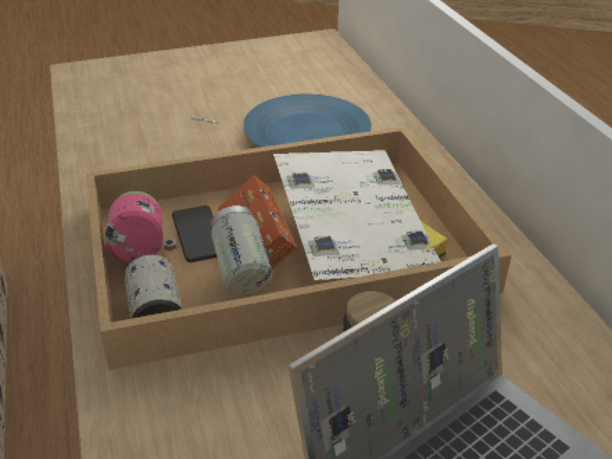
Estimate the camera's range to the can at (151, 286).
(A) 665 millimeters (B) 431 millimeters (C) 1027 millimeters (D) 279 millimeters

C

Estimate the camera's range to the laptop at (446, 430).
(A) 1900 millimeters (B) 3912 millimeters (C) 8054 millimeters (D) 923 millimeters

D

Estimate the camera's range to the phone at (194, 233).
(A) 194 millimeters (B) 360 millimeters (C) 666 millimeters (D) 1231 millimeters

D

Estimate the camera's range to pixel (478, 291).
(A) 911 millimeters (B) 422 millimeters

A

Estimate the camera's range to pixel (168, 210).
(A) 1298 millimeters (B) 726 millimeters

A

Estimate the camera's range to pixel (149, 283).
(A) 1031 millimeters (B) 1693 millimeters

A

As seen in the photo, which lies farther from the camera: pixel (448, 344) or pixel (333, 175)?
(A) pixel (448, 344) (B) pixel (333, 175)

B

Looking at this photo, what's the depth of pixel (196, 214)?
(A) 1996 millimeters (B) 4886 millimeters (C) 1276 millimeters (D) 3123 millimeters

C

